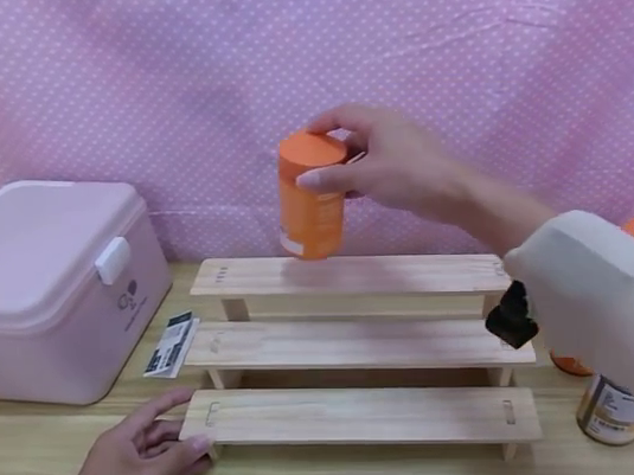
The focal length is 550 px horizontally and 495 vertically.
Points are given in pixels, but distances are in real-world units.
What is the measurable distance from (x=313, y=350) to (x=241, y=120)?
28.4 centimetres

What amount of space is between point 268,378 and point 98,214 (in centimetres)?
24.6

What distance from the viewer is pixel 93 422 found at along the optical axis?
0.532 metres

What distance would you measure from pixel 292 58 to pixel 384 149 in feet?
0.838

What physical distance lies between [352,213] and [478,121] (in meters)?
0.180

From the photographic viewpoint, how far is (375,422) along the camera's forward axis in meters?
0.445

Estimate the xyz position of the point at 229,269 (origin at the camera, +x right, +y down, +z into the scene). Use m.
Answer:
(-0.081, 0.034, 0.522)

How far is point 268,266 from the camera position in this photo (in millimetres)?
517

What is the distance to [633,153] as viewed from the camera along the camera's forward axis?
0.581 metres

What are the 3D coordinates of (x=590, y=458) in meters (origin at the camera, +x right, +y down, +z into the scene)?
(0.227, 0.205, 0.428)

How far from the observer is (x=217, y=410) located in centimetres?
48.0

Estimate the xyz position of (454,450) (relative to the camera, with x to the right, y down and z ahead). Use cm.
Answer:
(11.7, 20.3, 45.1)

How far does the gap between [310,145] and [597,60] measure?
0.310 meters

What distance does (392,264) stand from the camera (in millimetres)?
492

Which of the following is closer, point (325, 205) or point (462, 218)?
point (462, 218)

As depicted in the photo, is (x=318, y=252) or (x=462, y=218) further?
(x=318, y=252)

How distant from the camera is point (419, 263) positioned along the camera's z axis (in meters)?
0.485

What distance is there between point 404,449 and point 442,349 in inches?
3.95

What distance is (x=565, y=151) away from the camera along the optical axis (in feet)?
1.896

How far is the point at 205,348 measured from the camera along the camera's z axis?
48.7cm
